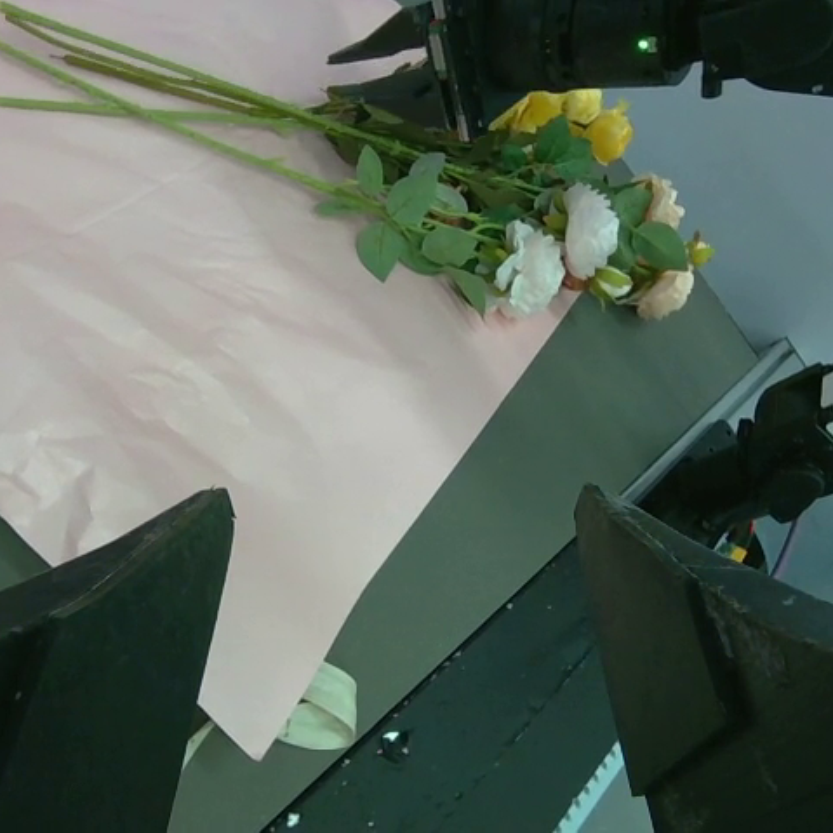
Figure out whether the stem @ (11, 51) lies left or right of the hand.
Left.
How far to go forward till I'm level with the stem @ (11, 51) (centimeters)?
35.2 cm.
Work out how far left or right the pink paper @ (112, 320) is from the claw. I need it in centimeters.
16.3 cm left.
